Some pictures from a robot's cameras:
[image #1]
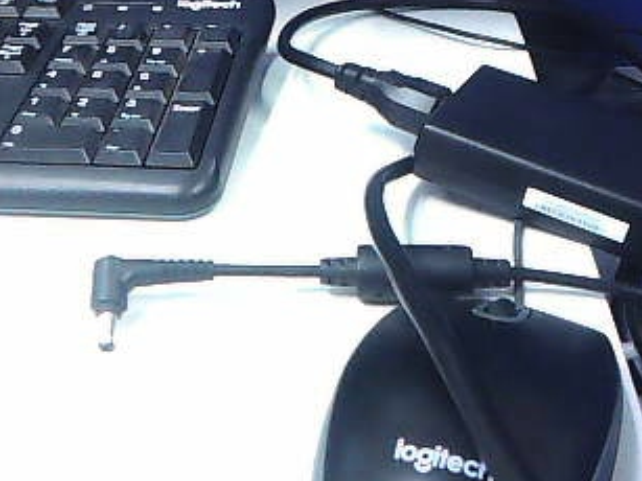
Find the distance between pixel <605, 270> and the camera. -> 30.8 cm
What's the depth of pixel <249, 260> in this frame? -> 31.2 cm
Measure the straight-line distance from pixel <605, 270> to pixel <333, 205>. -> 9.3 cm
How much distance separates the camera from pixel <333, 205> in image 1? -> 33.8 cm
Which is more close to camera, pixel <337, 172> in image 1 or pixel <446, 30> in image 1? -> pixel <337, 172> in image 1
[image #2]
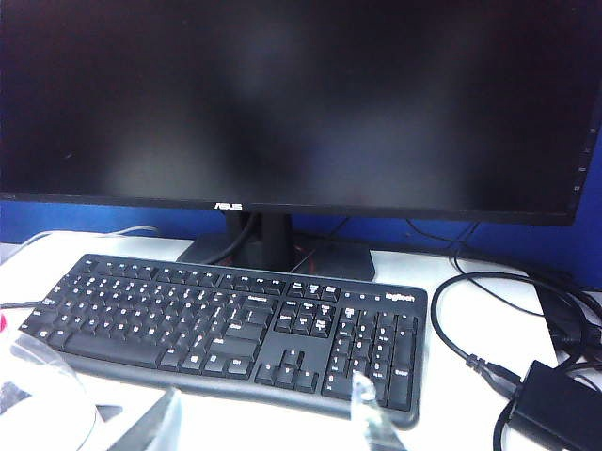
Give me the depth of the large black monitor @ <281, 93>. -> 35.1 cm
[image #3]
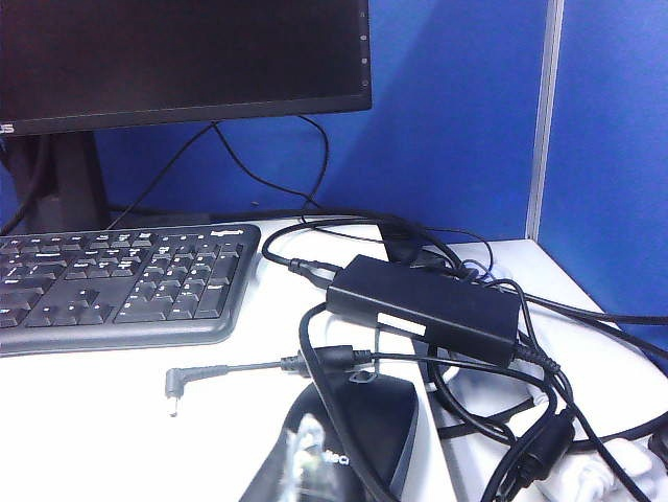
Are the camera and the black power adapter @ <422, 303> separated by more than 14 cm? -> yep
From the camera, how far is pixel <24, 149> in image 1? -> 33.6 cm
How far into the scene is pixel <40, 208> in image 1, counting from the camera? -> 33.2 cm
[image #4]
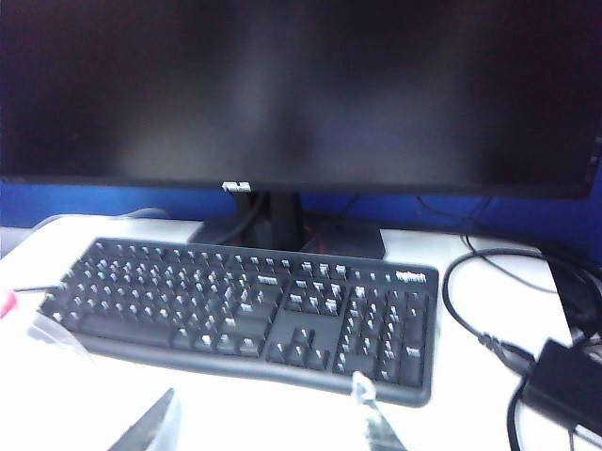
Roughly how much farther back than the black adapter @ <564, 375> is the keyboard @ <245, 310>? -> 10.0 cm
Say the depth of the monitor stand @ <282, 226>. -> 49.3 cm
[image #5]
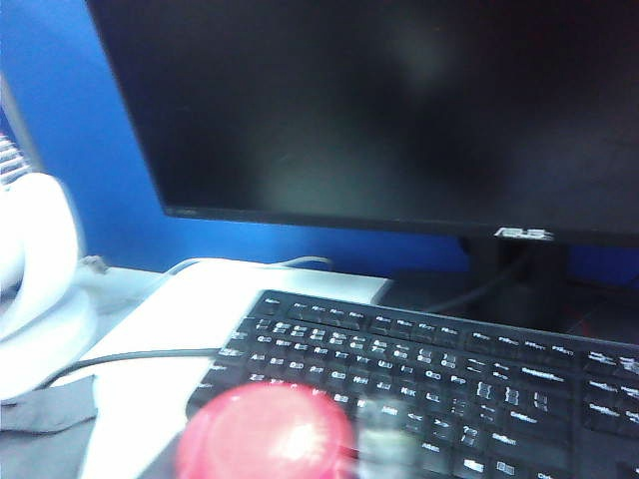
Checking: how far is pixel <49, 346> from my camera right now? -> 48.6 cm
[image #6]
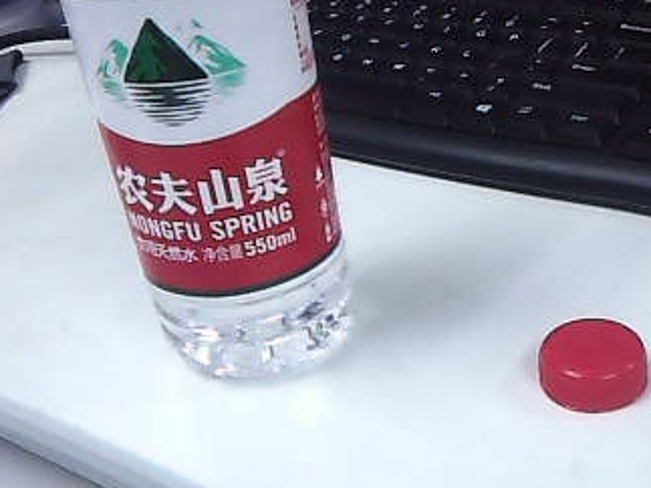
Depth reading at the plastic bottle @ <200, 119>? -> 24.4 cm
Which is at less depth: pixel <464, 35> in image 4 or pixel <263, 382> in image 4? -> pixel <464, 35> in image 4
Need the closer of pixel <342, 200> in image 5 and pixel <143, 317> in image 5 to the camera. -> pixel <342, 200> in image 5
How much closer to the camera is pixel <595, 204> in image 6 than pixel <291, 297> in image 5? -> 9.2 cm
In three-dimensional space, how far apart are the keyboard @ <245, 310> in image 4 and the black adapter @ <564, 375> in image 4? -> 28.6 cm
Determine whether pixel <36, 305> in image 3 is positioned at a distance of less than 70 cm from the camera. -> yep
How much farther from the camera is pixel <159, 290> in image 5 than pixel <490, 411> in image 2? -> 18.4 cm
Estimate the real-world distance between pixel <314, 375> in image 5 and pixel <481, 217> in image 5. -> 17.9 cm
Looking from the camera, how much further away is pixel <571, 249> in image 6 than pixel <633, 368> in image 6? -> 7.5 cm
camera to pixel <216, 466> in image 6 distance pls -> 26.4 cm
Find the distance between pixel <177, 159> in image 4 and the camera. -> 42.2 cm
